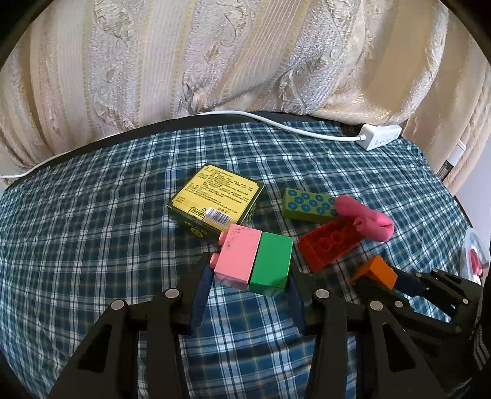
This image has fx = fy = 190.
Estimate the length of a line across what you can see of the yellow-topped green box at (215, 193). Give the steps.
Physical size ≈ 6.8 cm
Edges: (199, 237), (225, 169)
Apparent size = √((225 - 199)² + (237 - 169)²) = 73 px
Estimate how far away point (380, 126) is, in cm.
27.2
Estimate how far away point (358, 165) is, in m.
0.254
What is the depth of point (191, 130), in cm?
27.7
